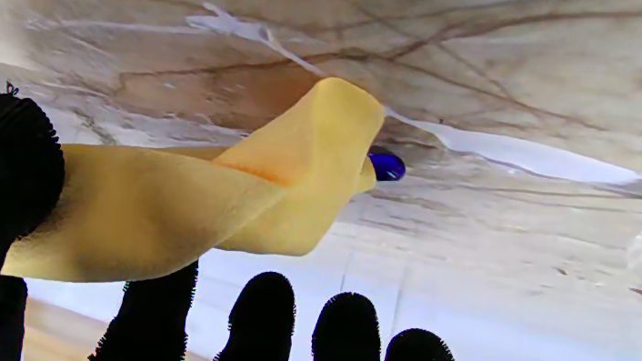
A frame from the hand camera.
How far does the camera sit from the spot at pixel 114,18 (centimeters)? Approximately 8cm
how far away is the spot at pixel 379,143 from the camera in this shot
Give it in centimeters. Approximately 11cm
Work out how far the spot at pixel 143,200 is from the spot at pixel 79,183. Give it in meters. Approximately 0.01m
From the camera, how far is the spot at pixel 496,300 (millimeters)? Approximately 339mm
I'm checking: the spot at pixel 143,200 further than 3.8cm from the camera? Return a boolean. True
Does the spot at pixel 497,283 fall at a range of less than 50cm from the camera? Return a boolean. True
